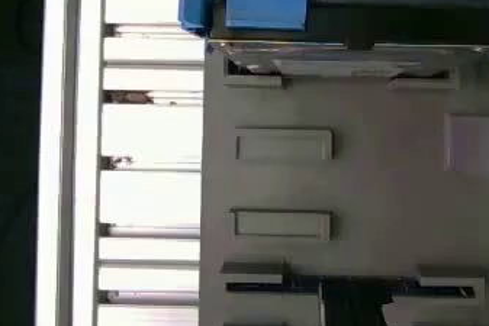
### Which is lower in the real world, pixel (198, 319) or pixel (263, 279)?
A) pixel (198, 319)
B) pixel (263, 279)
A)

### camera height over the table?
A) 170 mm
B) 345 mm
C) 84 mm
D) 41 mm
B)

